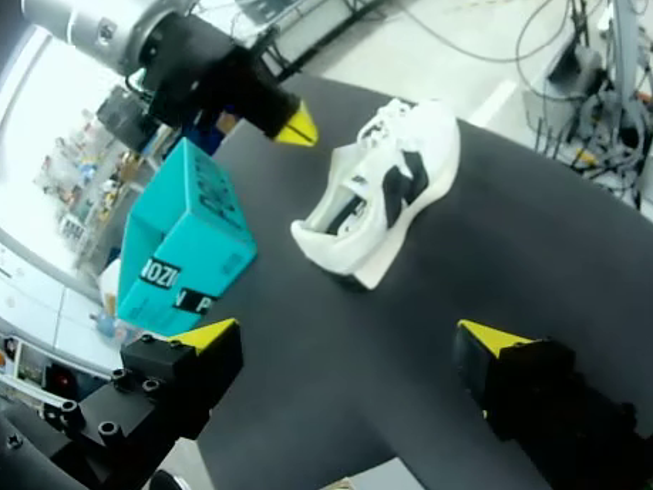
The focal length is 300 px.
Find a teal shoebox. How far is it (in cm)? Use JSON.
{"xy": [188, 247], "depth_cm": 43.7}
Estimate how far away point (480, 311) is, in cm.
28.1
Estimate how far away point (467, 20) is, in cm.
200.8
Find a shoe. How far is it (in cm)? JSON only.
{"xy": [400, 165], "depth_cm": 35.1}
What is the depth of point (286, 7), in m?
2.257
